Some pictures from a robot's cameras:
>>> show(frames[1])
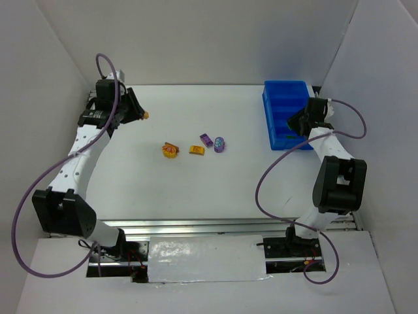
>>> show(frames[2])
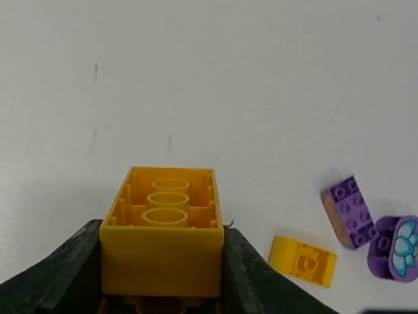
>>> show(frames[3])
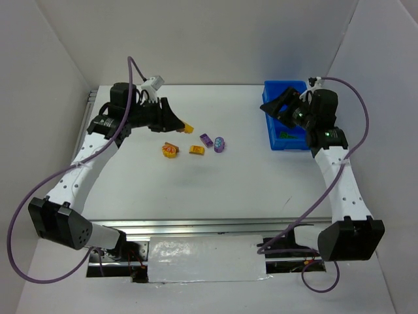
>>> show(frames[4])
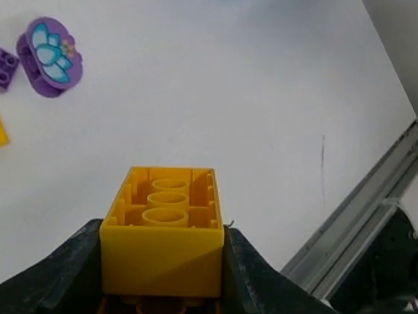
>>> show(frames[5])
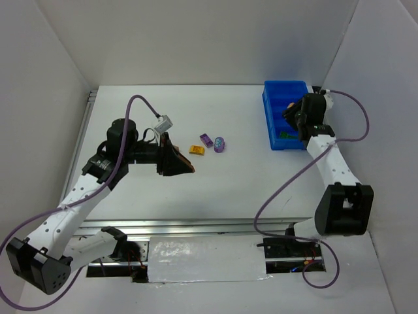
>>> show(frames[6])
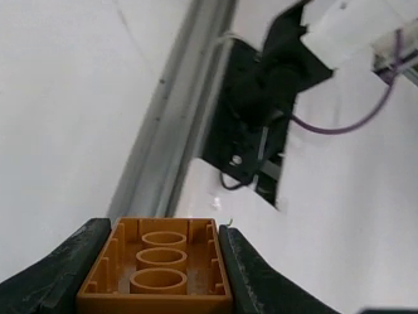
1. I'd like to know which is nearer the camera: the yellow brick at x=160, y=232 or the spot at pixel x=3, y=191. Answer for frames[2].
yellow brick at x=160, y=232
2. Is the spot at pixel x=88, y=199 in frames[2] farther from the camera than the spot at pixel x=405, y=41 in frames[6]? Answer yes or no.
no
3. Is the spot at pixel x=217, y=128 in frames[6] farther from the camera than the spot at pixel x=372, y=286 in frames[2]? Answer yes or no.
yes
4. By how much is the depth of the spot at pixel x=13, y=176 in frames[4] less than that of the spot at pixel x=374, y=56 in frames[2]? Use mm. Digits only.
112
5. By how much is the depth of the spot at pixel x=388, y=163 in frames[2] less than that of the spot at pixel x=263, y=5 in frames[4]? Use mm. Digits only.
115
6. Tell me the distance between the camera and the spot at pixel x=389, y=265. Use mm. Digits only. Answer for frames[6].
680
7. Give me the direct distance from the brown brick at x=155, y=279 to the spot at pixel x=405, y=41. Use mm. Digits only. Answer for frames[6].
798
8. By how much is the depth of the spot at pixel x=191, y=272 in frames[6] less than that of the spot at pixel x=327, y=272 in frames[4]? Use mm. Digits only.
491
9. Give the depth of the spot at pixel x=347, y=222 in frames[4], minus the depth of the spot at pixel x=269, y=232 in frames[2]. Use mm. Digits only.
207
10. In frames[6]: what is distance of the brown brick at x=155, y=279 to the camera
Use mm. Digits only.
114
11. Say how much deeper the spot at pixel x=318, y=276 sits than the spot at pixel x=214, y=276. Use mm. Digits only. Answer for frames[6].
480
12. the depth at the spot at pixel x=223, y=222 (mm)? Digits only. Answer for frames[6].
529
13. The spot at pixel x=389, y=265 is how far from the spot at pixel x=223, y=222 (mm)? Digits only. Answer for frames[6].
287
